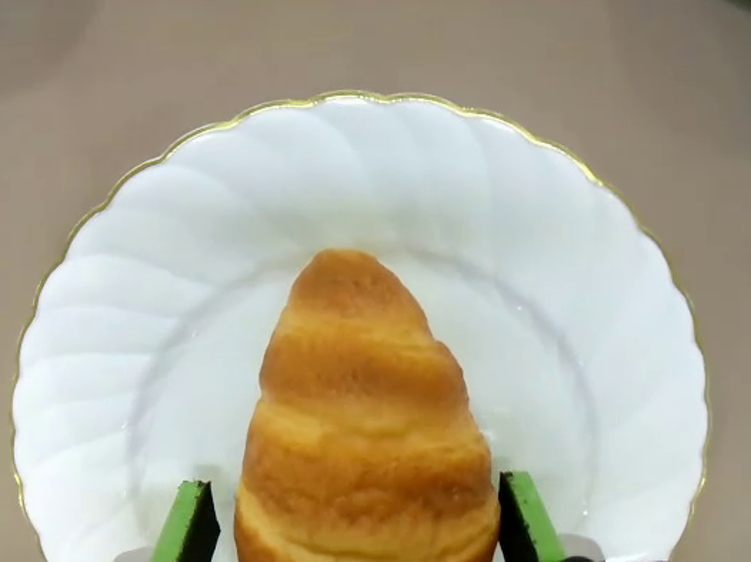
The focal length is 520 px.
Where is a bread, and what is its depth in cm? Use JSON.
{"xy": [367, 467], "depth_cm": 10.8}
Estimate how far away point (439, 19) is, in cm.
12.5
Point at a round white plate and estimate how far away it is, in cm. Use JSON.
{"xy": [129, 251], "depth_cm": 13.0}
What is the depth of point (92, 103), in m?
0.133
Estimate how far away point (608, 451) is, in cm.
14.0
